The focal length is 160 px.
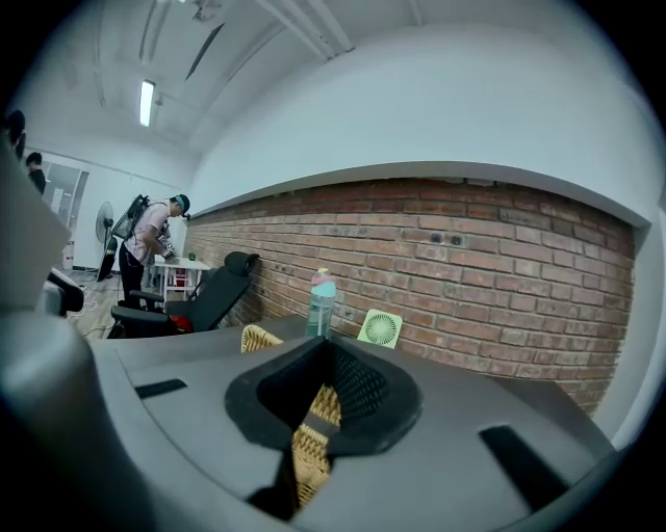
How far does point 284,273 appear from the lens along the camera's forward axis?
0.88m

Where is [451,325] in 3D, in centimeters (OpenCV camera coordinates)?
(41.2, 22.3, 44.9)

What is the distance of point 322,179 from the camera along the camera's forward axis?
2.240 feet

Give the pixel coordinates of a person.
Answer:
[150, 244]

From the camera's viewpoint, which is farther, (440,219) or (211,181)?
(211,181)

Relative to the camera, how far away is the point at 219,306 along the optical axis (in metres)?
0.75

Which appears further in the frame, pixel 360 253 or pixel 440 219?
pixel 360 253

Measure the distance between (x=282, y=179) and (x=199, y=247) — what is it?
2094 millimetres

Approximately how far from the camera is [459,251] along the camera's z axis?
462 mm

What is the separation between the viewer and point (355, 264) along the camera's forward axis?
0.66m

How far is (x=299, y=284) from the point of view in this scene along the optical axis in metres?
0.81

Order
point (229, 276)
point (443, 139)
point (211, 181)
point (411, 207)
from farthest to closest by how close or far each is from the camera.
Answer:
point (211, 181) > point (229, 276) > point (411, 207) > point (443, 139)

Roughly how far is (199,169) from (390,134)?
12.902 feet

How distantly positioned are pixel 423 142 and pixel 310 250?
66.9 cm

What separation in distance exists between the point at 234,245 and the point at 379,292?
1267mm

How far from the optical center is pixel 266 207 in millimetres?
1050

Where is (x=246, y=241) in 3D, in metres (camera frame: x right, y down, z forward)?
(-0.686, -0.162, 1.152)

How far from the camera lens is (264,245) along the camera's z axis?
1.01m
